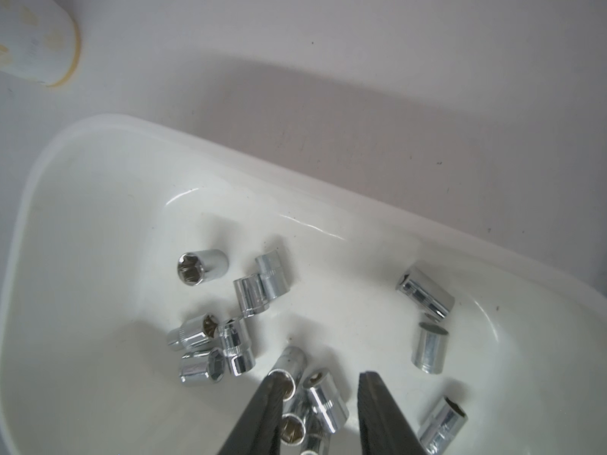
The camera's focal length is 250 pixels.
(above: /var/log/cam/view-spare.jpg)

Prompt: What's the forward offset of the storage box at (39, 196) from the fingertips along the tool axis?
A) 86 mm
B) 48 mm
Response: B

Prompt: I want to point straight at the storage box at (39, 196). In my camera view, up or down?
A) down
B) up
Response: B

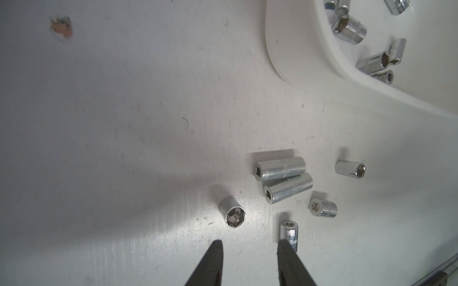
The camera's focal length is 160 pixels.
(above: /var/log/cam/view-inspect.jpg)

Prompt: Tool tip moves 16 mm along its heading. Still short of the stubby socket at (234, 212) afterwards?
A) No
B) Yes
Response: B

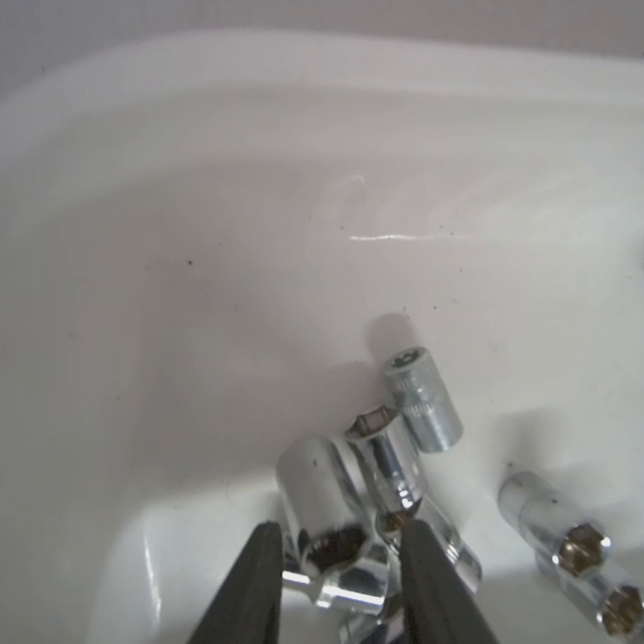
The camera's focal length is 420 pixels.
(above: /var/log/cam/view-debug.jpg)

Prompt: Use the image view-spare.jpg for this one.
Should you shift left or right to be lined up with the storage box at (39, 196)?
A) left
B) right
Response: A

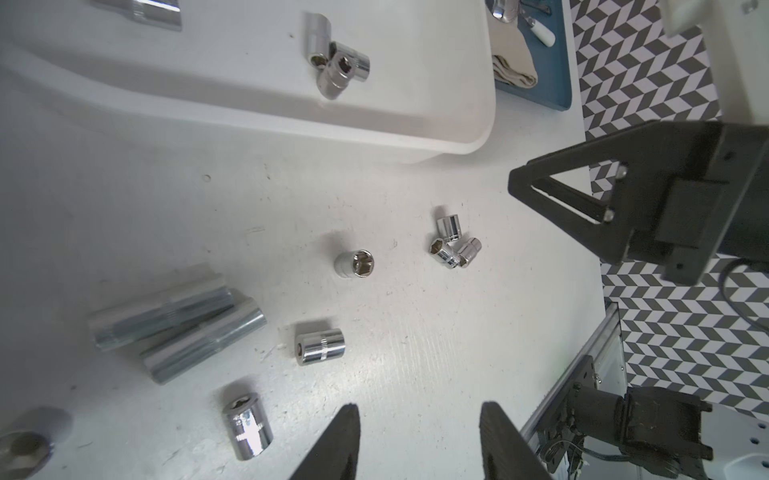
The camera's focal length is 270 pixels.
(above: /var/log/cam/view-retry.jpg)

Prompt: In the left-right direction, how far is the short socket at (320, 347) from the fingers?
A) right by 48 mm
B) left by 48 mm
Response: B

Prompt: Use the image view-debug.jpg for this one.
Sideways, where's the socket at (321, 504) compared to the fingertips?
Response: right by 2 mm

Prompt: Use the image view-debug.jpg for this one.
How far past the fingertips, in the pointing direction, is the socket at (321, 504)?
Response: 11 mm

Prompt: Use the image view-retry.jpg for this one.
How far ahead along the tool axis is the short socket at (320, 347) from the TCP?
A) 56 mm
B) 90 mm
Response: A

